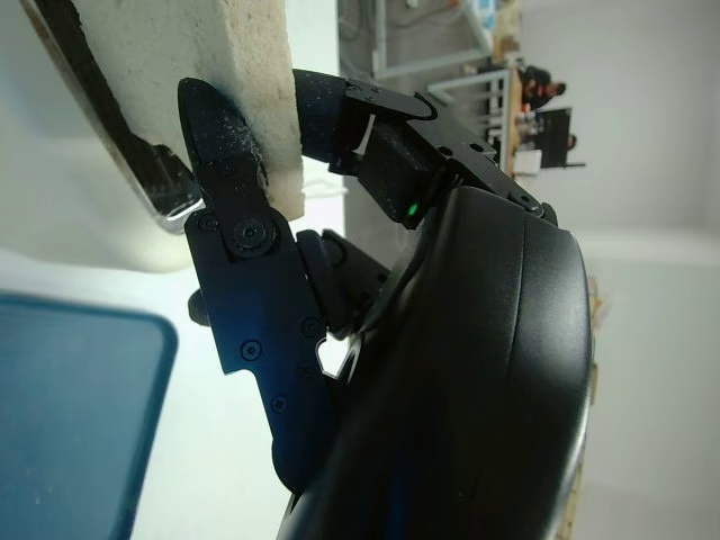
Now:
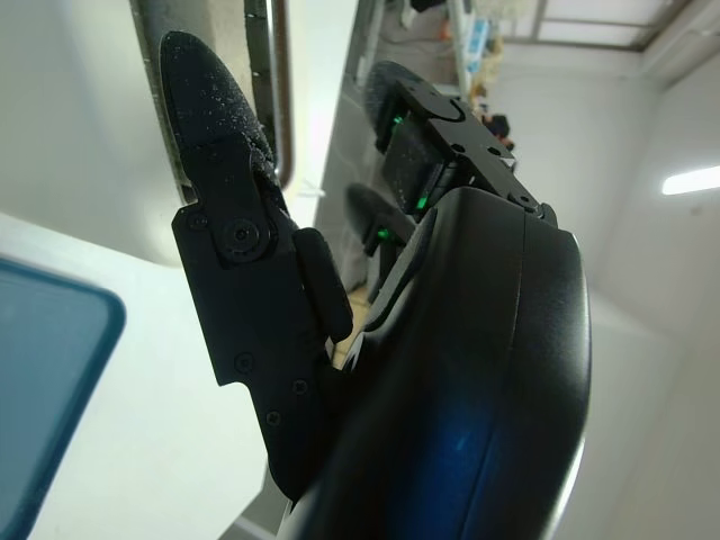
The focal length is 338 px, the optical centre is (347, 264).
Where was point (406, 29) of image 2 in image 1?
[414, 9]
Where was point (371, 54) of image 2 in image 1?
[383, 45]
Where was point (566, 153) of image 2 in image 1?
[622, 87]
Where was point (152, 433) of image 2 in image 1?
[227, 439]
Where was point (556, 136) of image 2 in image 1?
[606, 71]
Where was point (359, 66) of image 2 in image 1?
[373, 61]
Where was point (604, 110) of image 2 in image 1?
[655, 30]
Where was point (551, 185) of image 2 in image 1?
[613, 126]
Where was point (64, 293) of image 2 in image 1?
[121, 322]
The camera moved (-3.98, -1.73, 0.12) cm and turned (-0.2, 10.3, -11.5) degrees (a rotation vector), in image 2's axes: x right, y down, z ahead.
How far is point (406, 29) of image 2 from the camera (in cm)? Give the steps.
Same point in image 1: (414, 9)
Lens distortion: small
Corrected for the turn = (414, 9) rotated by (0.2, -10.3, 11.5) degrees = (401, 27)
Disparity in x = 401 − 406 = -5 px, too small to triangulate
Estimated depth ≈ 244.4 cm
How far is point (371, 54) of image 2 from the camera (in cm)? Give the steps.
Same point in image 1: (383, 45)
Lens distortion: small
Corrected for the turn = (383, 45) rotated by (0.2, -10.3, 11.5) degrees = (365, 52)
Disparity in x = 365 − 371 = -6 px, too small to triangulate
Estimated depth ≈ 225.9 cm
